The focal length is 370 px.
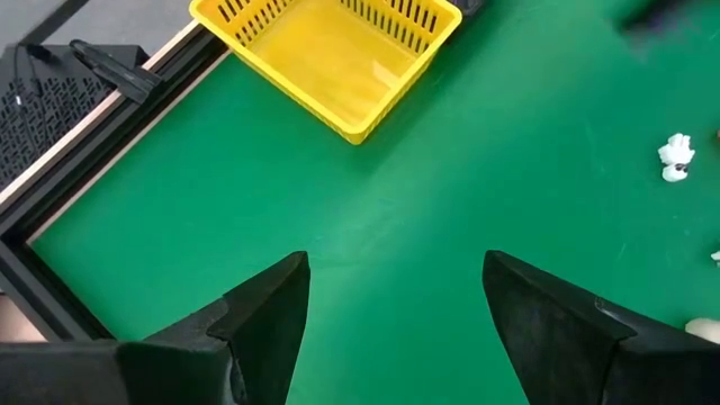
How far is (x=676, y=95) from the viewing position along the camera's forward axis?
27.6cm

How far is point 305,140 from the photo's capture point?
277 millimetres

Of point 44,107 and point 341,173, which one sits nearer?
point 341,173

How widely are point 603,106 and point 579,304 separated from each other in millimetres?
267

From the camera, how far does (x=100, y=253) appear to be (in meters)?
0.260

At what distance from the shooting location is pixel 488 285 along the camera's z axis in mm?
102

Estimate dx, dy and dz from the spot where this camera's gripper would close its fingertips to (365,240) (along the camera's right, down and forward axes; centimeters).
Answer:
(-0.9, 0.4, 14.7)

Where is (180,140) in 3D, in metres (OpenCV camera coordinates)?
(-0.141, -0.052, 0.280)

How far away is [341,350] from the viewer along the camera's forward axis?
238 mm

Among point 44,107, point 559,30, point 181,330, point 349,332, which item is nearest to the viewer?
point 181,330

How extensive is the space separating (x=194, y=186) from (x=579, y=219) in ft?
0.916

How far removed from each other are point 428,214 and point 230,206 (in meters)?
0.144

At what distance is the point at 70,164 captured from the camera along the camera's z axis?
10.29 inches

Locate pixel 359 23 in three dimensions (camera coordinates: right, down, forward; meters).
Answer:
(-0.003, -0.148, 0.293)

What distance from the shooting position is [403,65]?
0.929ft

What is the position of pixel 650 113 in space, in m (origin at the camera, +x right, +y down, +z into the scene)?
(0.218, -0.071, 0.273)

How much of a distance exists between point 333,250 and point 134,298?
0.143 m

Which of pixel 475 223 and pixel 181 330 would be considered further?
pixel 475 223

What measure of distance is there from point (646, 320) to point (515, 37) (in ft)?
0.946

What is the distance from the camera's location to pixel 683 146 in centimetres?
25.9

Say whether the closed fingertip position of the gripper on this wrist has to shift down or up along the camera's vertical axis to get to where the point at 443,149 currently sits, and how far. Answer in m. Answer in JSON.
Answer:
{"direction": "up", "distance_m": 0.062}

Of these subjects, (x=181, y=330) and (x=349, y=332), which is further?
(x=349, y=332)

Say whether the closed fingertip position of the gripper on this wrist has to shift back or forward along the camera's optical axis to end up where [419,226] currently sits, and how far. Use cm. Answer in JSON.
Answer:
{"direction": "forward", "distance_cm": 14.8}

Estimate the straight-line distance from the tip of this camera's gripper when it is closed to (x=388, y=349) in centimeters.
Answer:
14.7

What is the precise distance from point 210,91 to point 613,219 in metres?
0.315

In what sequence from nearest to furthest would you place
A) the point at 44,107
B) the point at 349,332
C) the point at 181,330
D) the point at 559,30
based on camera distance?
the point at 181,330, the point at 349,332, the point at 559,30, the point at 44,107

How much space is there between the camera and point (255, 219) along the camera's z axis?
26.3 cm
